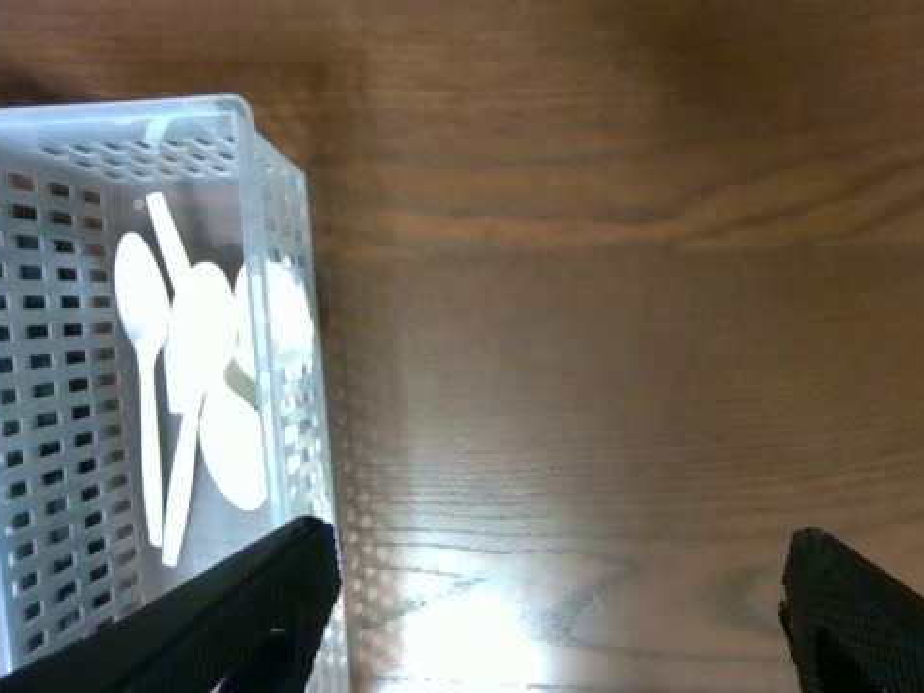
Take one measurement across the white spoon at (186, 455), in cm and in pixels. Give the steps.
Real size ≈ 16.8 cm
Opposite edges: (173, 565), (211, 262)
Apparent size = √((211 - 173)² + (565 - 262)²) = 305 px
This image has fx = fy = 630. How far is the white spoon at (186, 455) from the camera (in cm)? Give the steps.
Depth = focal length · real size / apparent size = 630 · 16.8 / 305 = 34.7 cm
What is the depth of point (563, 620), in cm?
35.4
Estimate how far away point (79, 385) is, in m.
0.31
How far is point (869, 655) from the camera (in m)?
0.07
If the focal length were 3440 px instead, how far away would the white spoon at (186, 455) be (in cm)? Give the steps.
Depth = focal length · real size / apparent size = 3440 · 16.8 / 305 = 189.5 cm
